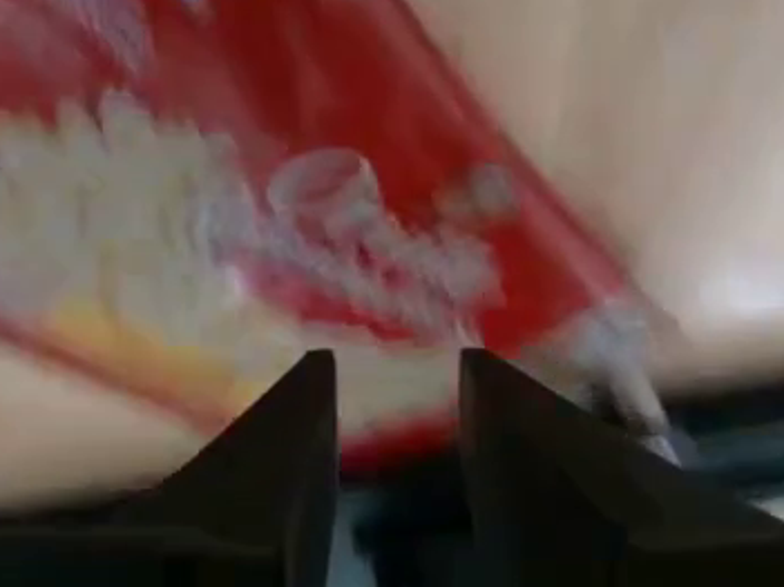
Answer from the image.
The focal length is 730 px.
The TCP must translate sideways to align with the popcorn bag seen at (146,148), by 1.6 in left.
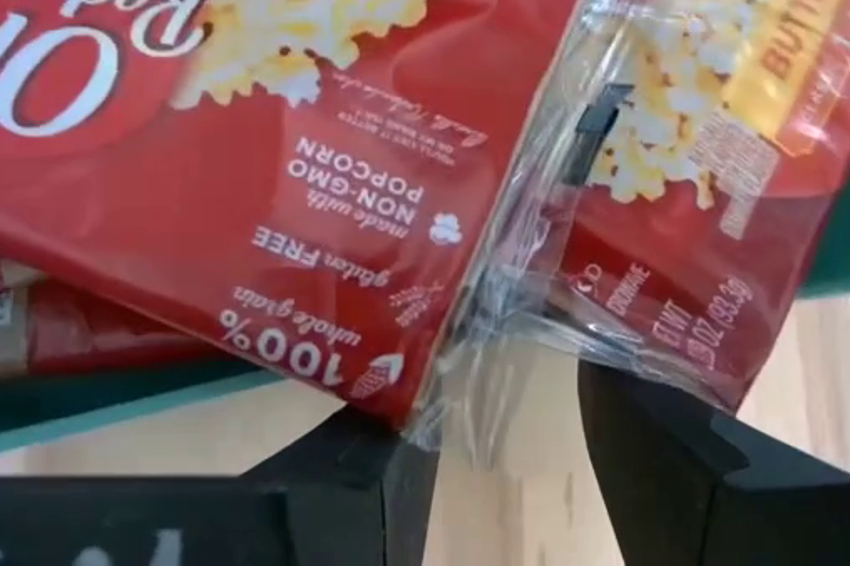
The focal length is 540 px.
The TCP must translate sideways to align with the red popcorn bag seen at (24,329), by 3.1 in left.
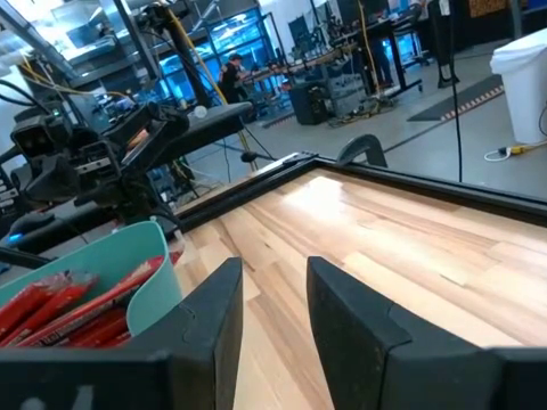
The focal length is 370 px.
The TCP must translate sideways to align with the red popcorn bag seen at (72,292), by 6.8 in left.
